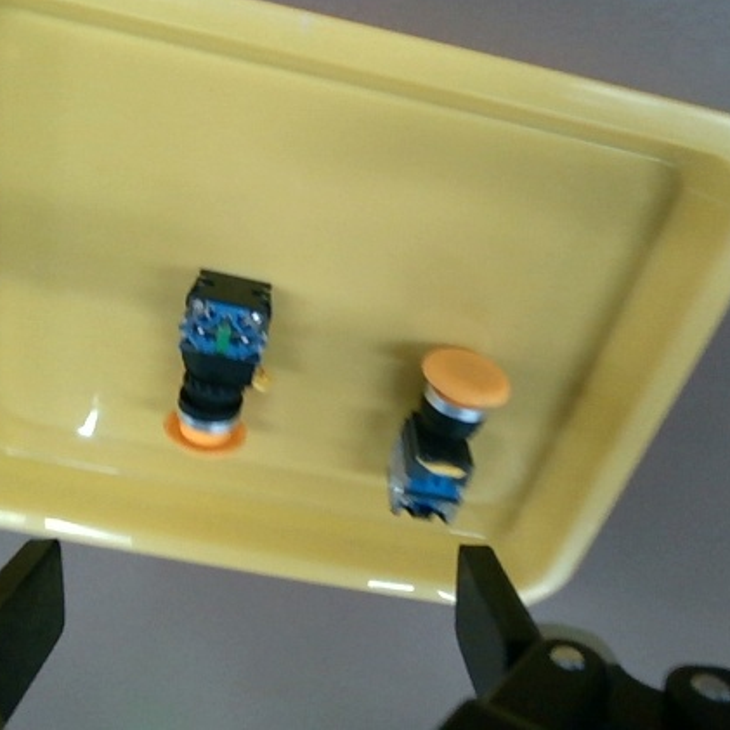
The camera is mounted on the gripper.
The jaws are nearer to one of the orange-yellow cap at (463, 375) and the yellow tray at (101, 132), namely the orange-yellow cap.
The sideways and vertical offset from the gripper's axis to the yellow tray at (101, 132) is 7.2 cm to the left and 12.1 cm up.
